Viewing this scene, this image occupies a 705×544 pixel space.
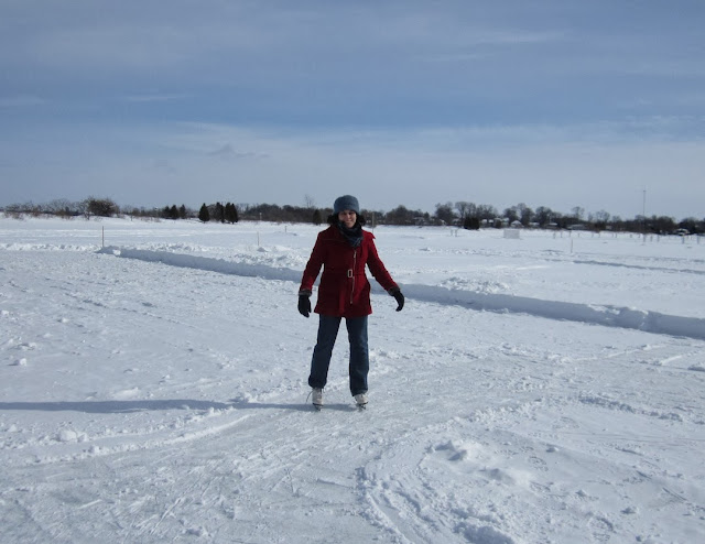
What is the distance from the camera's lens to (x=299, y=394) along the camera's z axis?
5379 mm

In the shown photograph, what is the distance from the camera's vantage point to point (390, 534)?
9.88 feet

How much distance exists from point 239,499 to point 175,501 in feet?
1.12

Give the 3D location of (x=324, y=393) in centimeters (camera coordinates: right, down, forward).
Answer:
(-25, 108, 543)

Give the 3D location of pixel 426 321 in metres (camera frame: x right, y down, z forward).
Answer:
(1.16, 0.77, 9.55)

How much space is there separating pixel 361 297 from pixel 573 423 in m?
1.89

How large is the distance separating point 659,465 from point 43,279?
13.7m

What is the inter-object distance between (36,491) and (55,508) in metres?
0.26

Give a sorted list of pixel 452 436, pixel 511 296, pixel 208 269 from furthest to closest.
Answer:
pixel 208 269 → pixel 511 296 → pixel 452 436

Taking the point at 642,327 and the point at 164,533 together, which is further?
the point at 642,327

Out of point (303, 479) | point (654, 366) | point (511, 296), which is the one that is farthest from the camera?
point (511, 296)

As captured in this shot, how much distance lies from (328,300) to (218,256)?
16.2m

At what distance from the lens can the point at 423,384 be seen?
227 inches

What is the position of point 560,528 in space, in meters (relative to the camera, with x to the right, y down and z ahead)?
(1.04, 1.28, 3.05)

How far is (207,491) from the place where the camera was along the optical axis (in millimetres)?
3441

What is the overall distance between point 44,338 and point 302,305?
4.33 metres

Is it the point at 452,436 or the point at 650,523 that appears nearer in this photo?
the point at 650,523

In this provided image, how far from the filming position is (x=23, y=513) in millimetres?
3131

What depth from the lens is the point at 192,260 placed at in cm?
1961

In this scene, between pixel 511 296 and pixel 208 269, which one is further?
pixel 208 269

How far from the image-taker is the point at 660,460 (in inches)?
155

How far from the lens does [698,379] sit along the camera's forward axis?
6117 mm

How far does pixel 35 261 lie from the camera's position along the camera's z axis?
19047mm
